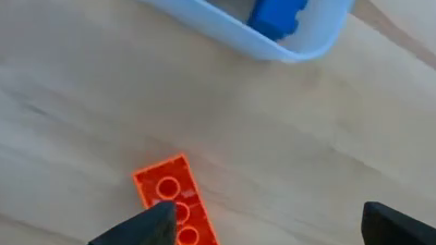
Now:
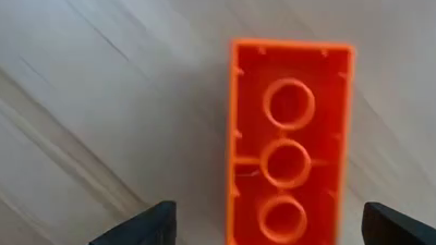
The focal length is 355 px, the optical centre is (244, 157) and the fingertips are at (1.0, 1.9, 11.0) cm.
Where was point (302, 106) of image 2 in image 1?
[174, 186]
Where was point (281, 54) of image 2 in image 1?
[155, 170]
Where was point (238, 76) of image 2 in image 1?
[140, 185]
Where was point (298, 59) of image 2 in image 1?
[163, 168]
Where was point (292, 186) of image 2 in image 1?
[185, 222]
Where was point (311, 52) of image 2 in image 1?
[167, 164]
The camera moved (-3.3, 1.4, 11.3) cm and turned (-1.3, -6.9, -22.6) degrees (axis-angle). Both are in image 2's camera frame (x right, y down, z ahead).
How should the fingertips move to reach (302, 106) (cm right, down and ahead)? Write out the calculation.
In image 1: (174, 186)
Lens distortion: small
Without the rotation = (174, 186) rotated by (1.3, 6.9, 22.6) degrees = (212, 157)
Disparity in x = 212 − 302 = -90 px
Pixels from centre = 212 − 244 = -32 px
Depth = (focal length × move right − pixels from centre × move ahead) / disparity = (355 × (-3.3) − (-32) × 11.3) / (-90) = (-1171.5 − (-361.6)) / (-90) = -809.9 / (-90) = 9.0 cm
Right of the camera = (x − centre x) × depth / focal length = (302 − 244) × 9.0 / 355 = 1.5 cm
Down from the camera = (y − centre y) × depth / focal length = (106 − 157) × 9.0 / 355 = -1.3 cm
Offset = (right, down, depth) − fingertips = (1.5, -1.3, 9.0) − (1.0, 1.9, 11.0) = (0.5, -3.2, -2.0) cm
Between the fingers? no
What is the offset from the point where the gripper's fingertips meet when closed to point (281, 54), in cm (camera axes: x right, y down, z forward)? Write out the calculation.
In image 1: (155, 170)
Lens distortion: small
Without the rotation = (155, 170) rotated by (1.3, 6.9, 22.6) degrees = (202, 136)
Disparity in y = 136 − 54 = 82 px
Pixels from centre = 136 − 157 = -21 px
Depth = (focal length × move down − pixels from centre × move ahead) / disparity = (355 × 1.4 − (-21) × 11.3) / 82 = (497 − (-237.3)) / 82 = 734.3 / 82 = 9.0 cm
Right of the camera = (x − centre x) × depth / focal length = (281 − 244) × 9.0 / 355 = 0.9 cm
Down from the camera = (y − centre y) × depth / focal length = (54 − 157) × 9.0 / 355 = -2.6 cm
Offset = (right, down, depth) − fingertips = (0.9, -2.6, 9.0) − (1.0, 1.9, 11.0) = (-0.1, -4.5, -2.0) cm
Between the fingers? no
